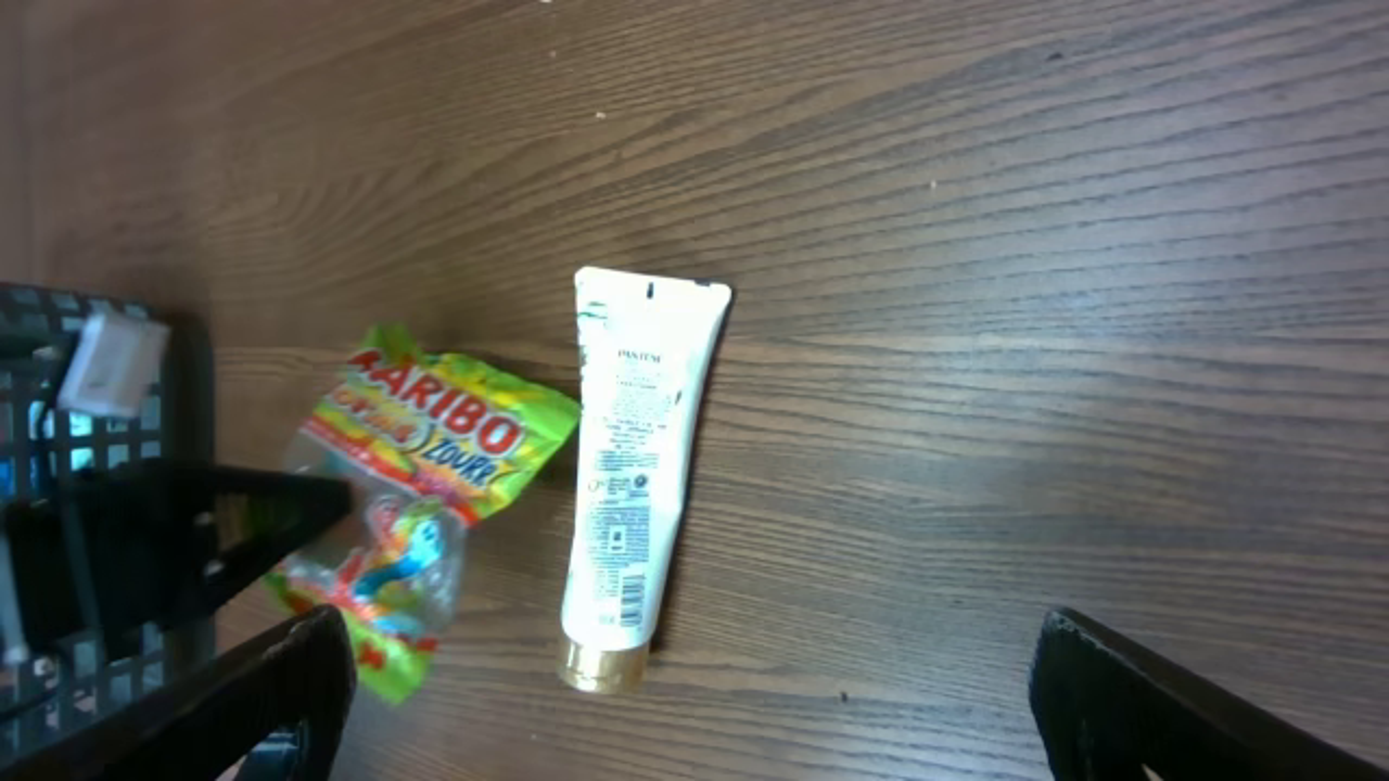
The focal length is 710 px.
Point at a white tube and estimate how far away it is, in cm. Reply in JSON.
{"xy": [647, 315], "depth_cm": 35.1}
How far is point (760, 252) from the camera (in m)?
0.352
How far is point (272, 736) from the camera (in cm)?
7.9
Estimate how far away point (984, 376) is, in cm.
30.3
